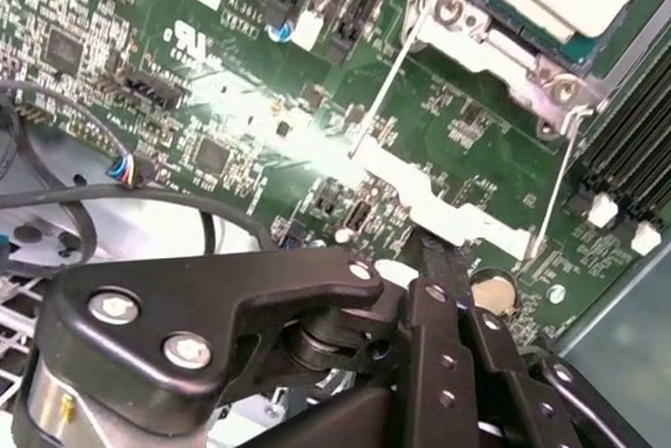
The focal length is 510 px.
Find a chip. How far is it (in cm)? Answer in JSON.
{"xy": [63, 50], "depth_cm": 17.6}
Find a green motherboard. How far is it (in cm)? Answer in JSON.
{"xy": [250, 119], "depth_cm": 18.5}
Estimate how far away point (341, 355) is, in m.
0.111
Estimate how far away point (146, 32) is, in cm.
17.1
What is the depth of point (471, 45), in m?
0.161
